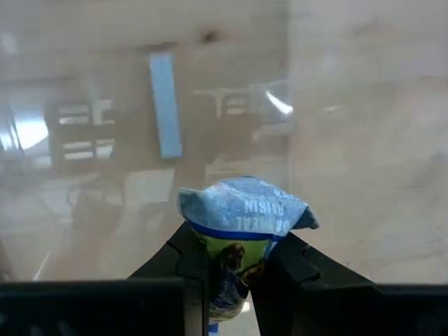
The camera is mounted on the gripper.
| the blue-and-white bar at x=244, y=214 vs point x=352, y=207 farther | Point x=352, y=207 |
| point x=390, y=196 depth (from camera) | 18 cm |
| point x=133, y=86 z distance from camera | 13 cm |
| depth of point x=36, y=105 | 12 cm |
